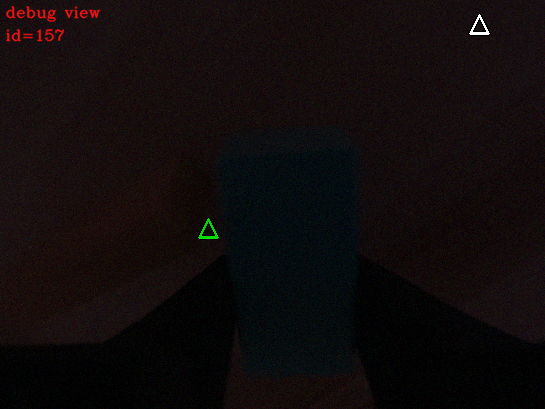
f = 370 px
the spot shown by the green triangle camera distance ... 11.7cm
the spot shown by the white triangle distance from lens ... 9.2cm
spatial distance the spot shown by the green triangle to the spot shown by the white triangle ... 9.2cm
